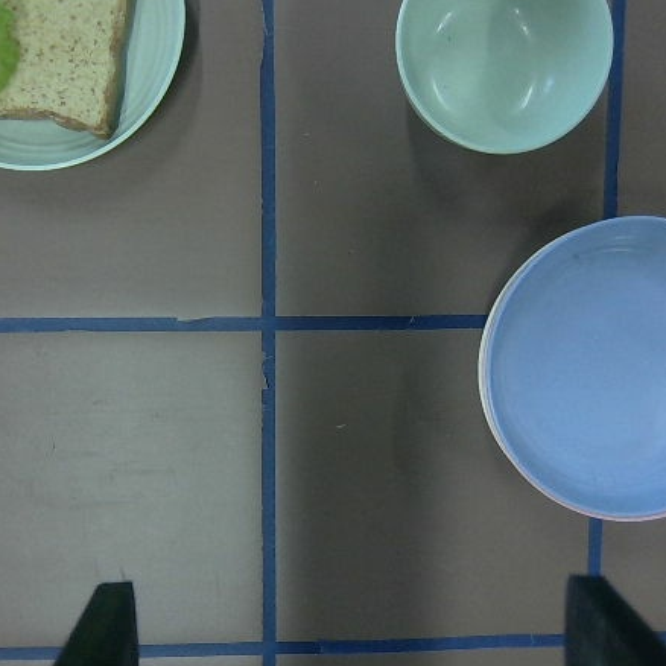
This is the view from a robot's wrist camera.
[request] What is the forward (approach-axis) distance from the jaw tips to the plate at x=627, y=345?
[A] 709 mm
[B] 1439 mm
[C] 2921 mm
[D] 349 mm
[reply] D
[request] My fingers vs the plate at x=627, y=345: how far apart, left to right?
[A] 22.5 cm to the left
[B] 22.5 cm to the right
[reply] B
